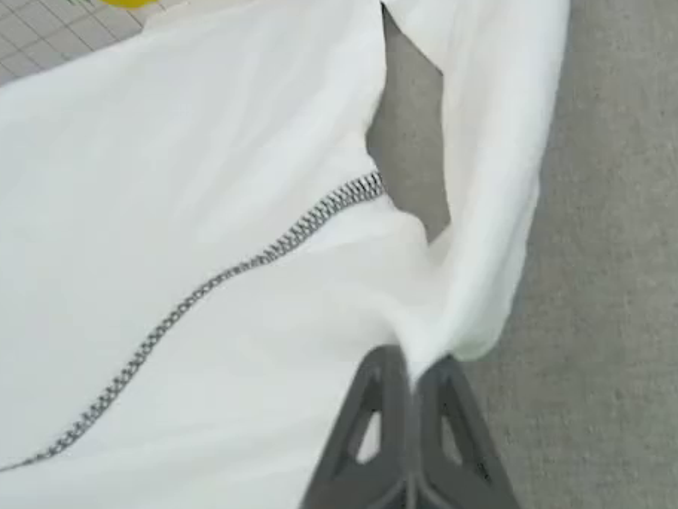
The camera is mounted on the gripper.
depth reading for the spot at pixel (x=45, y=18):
105.8 cm.
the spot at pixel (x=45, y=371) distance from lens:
29.5 cm.
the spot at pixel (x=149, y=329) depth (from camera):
27.2 cm.
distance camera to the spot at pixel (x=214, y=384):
22.0 cm.
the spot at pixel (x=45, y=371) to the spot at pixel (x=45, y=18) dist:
89.7 cm.
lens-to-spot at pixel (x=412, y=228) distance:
22.8 cm.
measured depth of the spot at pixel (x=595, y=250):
20.4 cm.
